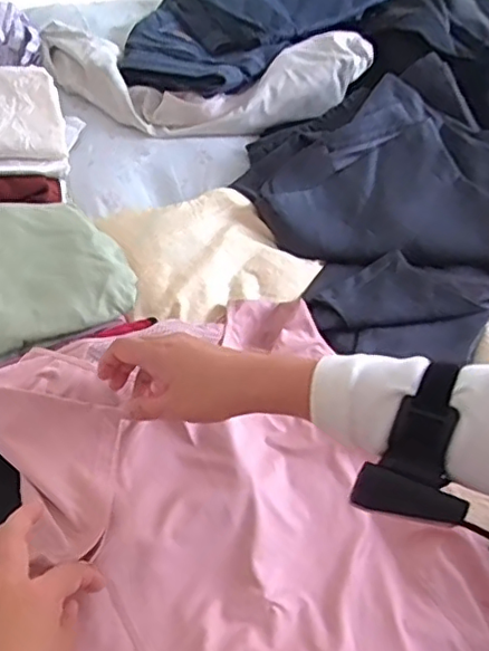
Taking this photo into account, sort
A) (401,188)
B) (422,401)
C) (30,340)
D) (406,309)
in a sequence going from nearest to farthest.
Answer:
(422,401), (30,340), (406,309), (401,188)

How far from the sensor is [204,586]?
474 millimetres

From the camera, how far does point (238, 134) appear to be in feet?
3.089

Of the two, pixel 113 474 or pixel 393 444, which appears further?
pixel 113 474

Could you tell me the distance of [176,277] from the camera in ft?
2.331

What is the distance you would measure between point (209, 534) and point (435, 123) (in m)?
0.675

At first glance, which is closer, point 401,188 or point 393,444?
point 393,444

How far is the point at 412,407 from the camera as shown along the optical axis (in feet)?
1.360

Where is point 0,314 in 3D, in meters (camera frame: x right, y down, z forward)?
(-0.240, -0.011, 0.611)

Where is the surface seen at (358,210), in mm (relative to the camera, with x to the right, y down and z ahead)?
(137, -136, 845)

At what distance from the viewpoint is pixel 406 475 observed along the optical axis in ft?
1.415

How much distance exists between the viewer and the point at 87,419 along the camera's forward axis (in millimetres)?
533

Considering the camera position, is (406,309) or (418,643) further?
(406,309)

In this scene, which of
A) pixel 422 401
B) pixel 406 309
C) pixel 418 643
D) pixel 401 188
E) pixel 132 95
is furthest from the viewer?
pixel 132 95

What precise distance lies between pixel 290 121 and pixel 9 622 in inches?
32.26

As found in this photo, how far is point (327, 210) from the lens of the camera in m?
0.836

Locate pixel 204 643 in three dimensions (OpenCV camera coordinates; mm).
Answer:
(-28, 235, 446)

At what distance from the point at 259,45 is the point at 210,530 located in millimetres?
778

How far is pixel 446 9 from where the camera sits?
117.7cm

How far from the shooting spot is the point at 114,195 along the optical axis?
2.742ft

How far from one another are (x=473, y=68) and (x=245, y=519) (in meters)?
0.774

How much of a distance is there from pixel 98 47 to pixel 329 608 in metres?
0.832

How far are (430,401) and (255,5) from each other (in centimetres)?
85.5
